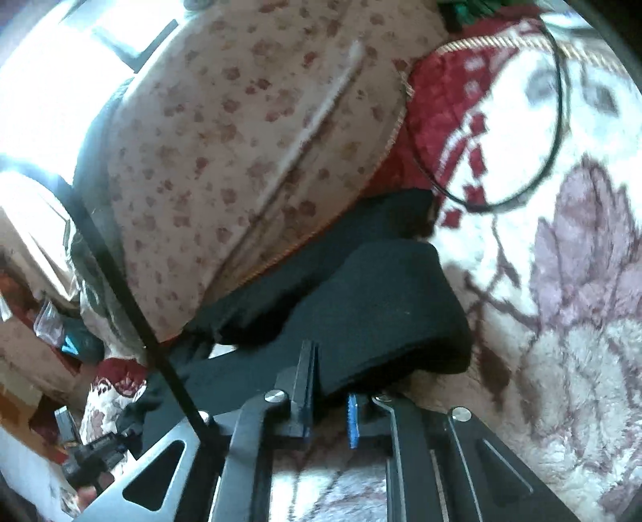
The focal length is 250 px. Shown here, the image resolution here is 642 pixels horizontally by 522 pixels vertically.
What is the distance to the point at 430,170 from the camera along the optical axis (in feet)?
0.662

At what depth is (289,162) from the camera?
298mm

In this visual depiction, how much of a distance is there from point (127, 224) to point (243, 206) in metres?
0.352

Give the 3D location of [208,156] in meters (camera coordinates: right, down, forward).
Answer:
(-0.197, -0.218, 0.347)

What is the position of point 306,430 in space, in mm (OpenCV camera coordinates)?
(-5, 45, 67)

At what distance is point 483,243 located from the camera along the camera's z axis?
0.145 meters

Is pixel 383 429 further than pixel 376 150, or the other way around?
pixel 376 150

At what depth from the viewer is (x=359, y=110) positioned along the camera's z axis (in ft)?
0.826

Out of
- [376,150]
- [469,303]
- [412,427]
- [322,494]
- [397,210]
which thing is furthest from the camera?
[376,150]

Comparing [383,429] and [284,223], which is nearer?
[383,429]

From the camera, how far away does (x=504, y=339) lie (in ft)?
0.340

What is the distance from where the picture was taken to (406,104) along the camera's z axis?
0.212m

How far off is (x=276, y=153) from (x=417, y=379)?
0.317m

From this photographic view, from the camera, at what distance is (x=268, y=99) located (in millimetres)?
296

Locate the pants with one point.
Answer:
(381, 313)

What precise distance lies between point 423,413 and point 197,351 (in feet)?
1.027

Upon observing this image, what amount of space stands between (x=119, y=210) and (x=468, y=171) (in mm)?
650

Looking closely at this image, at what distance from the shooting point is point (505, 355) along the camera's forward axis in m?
0.099
